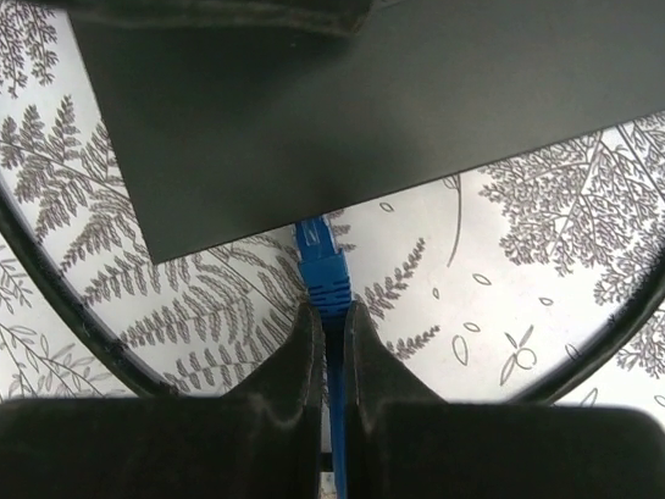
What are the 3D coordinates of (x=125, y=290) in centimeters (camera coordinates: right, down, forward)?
(-6.7, 1.4, 15.7)

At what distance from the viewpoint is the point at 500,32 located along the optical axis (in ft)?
0.39

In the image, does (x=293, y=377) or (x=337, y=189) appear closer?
(x=293, y=377)

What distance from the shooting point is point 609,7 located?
0.378ft

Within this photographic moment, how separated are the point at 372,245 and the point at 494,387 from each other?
2.38 inches

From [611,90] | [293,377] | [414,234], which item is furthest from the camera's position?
[414,234]

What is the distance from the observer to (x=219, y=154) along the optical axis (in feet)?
0.42

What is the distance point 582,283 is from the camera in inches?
5.78

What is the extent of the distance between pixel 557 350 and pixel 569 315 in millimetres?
12

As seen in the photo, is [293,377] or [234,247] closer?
[293,377]

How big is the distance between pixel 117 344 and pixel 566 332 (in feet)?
0.48

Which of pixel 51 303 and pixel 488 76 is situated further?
pixel 51 303

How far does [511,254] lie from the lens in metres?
0.15

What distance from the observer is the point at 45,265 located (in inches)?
6.18

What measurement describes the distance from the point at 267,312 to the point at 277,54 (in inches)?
3.04

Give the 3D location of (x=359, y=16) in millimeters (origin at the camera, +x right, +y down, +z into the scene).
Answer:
(6, -49, 100)

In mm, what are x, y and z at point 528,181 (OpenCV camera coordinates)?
(60, -21, 144)

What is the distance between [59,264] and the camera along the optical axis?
6.18 inches

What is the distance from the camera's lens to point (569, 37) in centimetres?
11.8

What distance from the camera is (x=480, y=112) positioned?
0.405 feet

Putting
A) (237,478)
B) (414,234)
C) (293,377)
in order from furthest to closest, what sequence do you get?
(414,234), (293,377), (237,478)

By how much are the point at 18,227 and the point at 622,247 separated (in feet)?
0.63
